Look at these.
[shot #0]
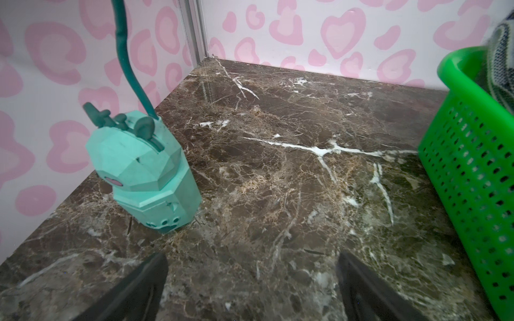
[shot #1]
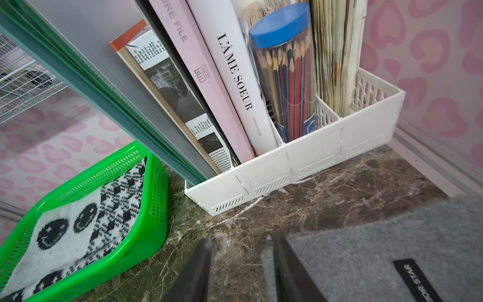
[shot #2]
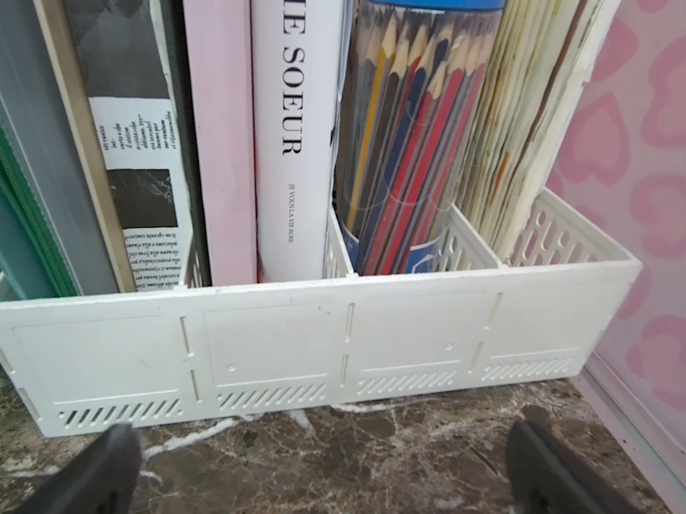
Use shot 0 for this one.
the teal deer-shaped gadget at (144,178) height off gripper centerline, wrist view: 25 mm up
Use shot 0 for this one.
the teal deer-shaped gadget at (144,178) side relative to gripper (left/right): left
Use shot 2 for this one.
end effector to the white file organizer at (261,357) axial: 87 mm
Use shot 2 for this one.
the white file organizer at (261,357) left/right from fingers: 31 mm left
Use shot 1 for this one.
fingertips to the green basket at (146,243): 256 mm
